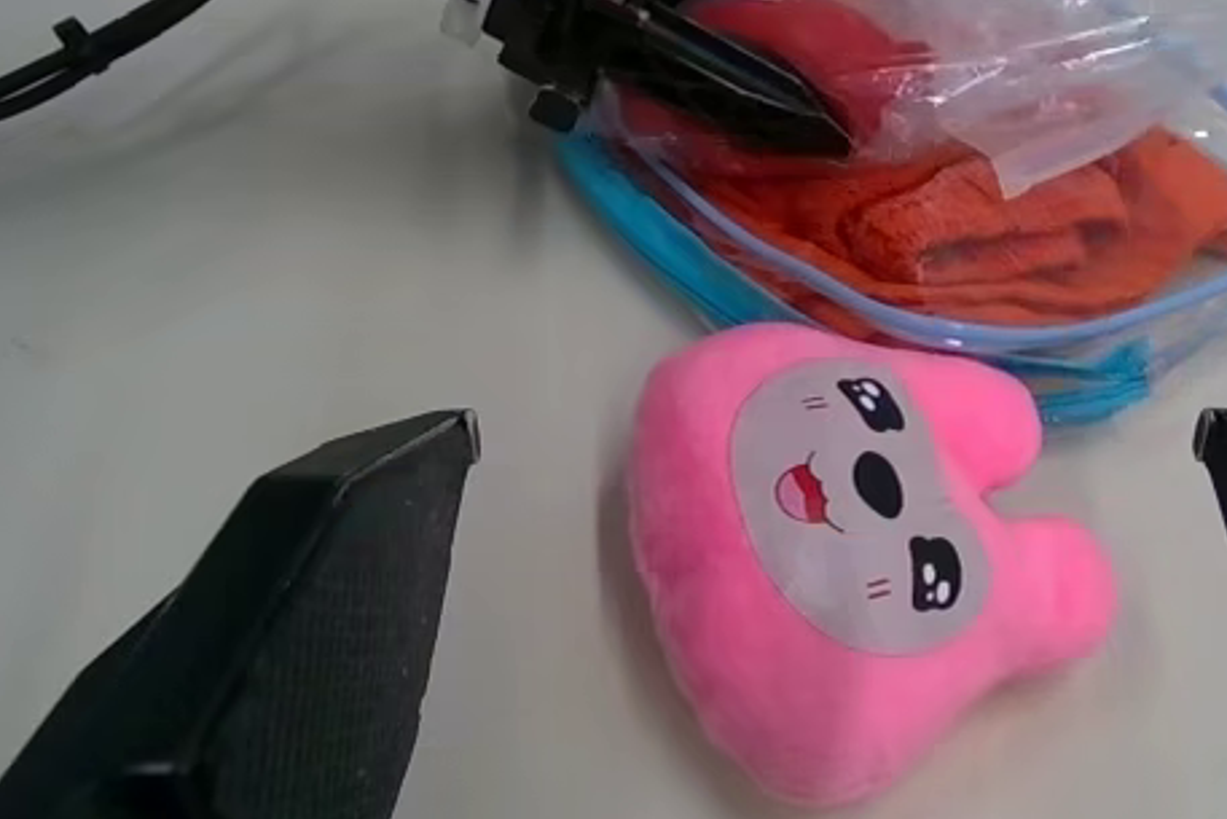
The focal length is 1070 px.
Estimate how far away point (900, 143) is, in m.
0.306
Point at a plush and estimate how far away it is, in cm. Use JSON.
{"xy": [844, 592], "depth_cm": 19.6}
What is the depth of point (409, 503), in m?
0.085
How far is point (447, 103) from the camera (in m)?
0.373
